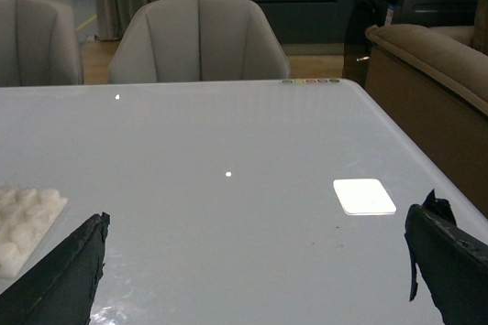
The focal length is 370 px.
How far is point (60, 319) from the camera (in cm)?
7.6
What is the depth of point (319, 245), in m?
0.437
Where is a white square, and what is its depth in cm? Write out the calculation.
Pixel: (361, 195)
Edge pixels: (338, 196), (389, 196)
Apparent span = 389 - 338 = 51 px
Physical span ≈ 7.3 cm
Distance from the camera = focal length · physical span / apparent span = 370 · 7.3 / 51 = 53.0 cm
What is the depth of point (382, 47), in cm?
157.5
